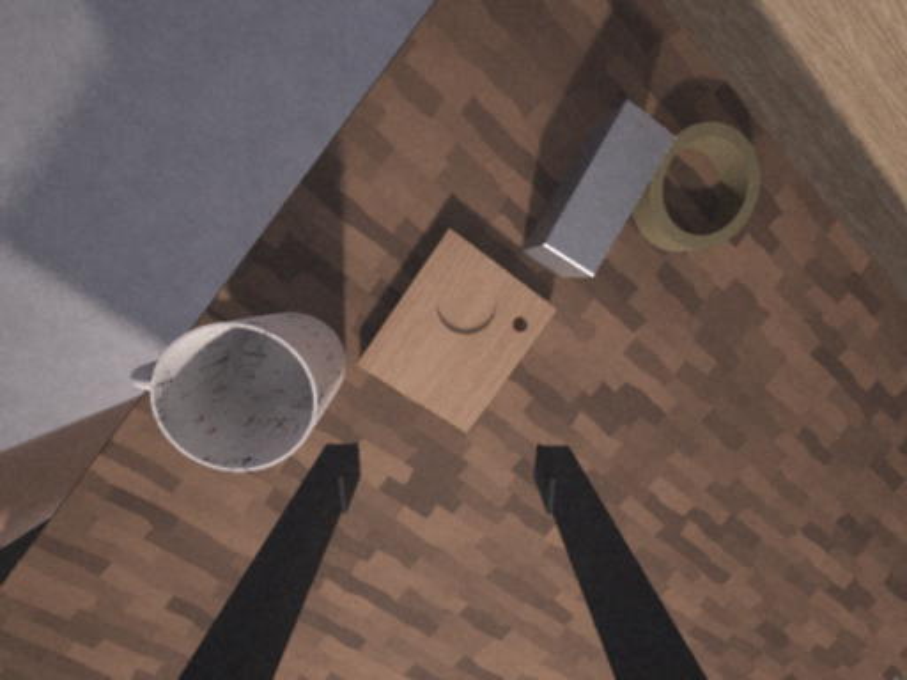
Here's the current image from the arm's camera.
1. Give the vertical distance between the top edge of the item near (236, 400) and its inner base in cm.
9 cm
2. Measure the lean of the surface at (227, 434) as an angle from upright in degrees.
1°
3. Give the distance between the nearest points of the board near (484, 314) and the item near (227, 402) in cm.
1 cm
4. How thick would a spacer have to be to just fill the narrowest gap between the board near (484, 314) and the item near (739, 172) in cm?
10 cm
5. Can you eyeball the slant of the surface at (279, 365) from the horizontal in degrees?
0°
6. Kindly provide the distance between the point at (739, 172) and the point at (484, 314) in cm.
24 cm
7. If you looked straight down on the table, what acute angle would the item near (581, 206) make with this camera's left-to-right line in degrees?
61°
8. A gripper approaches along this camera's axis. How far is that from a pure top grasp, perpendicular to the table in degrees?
12°
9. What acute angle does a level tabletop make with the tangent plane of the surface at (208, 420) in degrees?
89°
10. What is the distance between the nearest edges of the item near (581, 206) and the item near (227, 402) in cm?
17 cm
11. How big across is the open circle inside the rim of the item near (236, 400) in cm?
9 cm
